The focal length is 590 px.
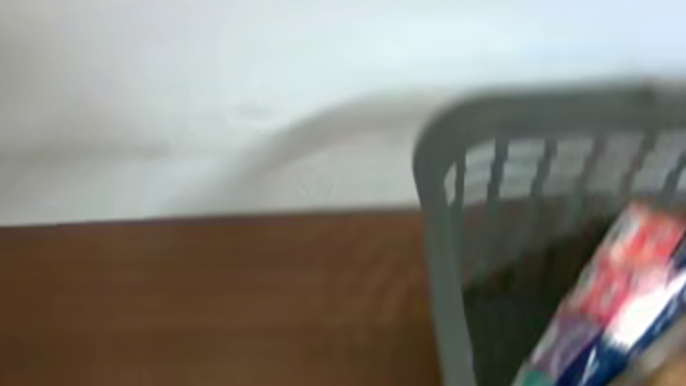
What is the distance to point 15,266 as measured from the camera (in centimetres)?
68.7

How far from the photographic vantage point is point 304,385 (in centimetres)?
59.2

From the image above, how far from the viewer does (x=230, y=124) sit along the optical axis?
0.601 metres

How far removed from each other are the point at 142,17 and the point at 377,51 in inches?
8.06

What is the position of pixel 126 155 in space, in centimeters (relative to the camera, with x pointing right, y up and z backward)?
(-23.5, 4.0, -62.6)

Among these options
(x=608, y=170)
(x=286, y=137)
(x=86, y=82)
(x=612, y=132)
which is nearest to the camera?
(x=612, y=132)

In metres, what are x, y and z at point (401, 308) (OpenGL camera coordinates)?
(0.062, -0.126, -0.641)

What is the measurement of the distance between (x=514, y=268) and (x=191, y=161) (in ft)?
1.157

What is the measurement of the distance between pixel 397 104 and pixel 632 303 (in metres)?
0.270

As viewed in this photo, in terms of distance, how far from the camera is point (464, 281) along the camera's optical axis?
588 mm

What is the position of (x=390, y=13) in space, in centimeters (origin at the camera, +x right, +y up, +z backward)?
(3.8, 14.9, -51.0)

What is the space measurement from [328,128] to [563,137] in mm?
237

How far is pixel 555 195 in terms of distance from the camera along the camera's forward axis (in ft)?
1.689

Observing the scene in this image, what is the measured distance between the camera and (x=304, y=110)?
0.591 meters

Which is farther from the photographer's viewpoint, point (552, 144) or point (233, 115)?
point (233, 115)

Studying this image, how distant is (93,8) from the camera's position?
1.595 ft

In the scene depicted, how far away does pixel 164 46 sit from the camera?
1.705 feet

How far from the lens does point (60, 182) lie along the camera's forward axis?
2.153 ft

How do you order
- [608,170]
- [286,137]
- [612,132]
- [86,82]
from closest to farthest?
[612,132] < [608,170] < [86,82] < [286,137]

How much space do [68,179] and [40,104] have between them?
0.114 metres

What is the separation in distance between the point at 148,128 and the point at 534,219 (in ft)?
1.255

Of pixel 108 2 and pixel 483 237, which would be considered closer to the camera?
pixel 108 2
